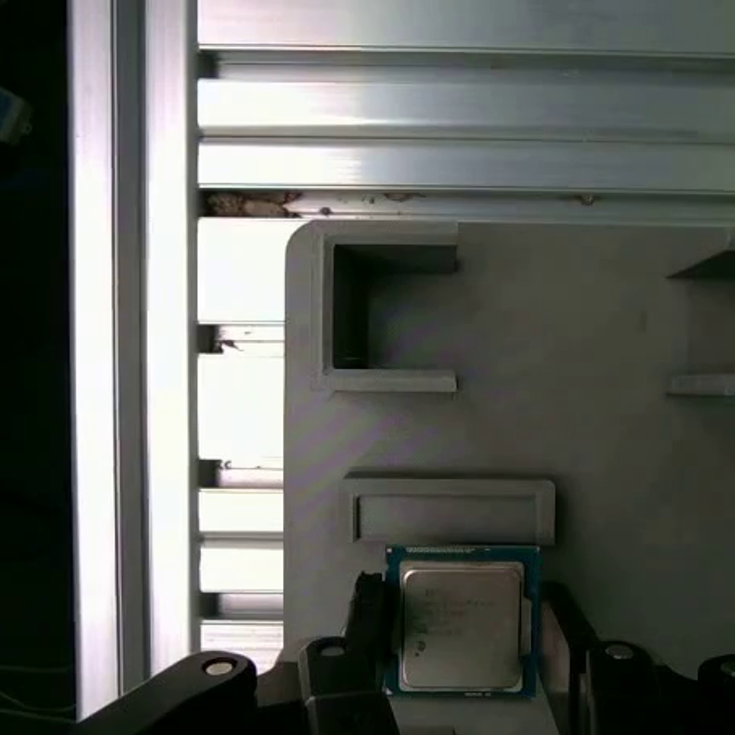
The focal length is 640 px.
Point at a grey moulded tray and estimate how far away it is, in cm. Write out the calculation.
Position in the image: (394, 510)
Endpoints: (342, 509), (554, 512)
Size in pixels = sqrt((554 - 342)^2 + (512 - 509)^2) = 212 px
Real size ≈ 5.7 cm
Distance = focal length * real size / size in pixels = 640 * 5.7 / 212 = 17.2 cm
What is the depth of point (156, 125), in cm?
18.6
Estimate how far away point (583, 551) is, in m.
0.185
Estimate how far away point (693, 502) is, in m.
0.185
